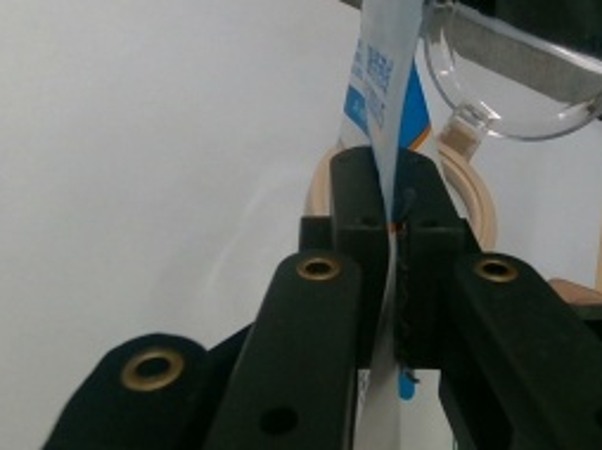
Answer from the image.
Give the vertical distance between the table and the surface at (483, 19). 14.1cm.
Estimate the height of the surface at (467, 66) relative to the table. 12.3cm.
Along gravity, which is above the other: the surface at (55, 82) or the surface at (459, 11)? The surface at (459, 11).
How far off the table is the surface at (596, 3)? 16.8cm.
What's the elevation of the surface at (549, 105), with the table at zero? 12.9cm.
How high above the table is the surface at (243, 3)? 0.0cm.
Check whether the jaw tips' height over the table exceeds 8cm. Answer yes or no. Yes.
